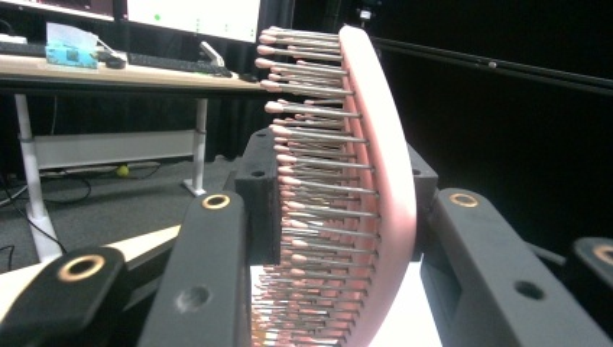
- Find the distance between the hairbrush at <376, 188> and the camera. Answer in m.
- 0.081m or so.
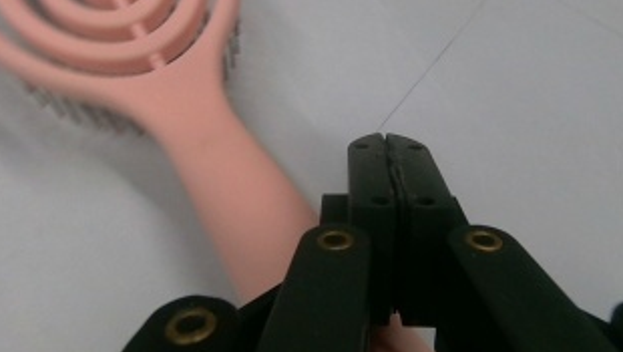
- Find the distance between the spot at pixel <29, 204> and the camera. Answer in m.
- 0.124m or so.
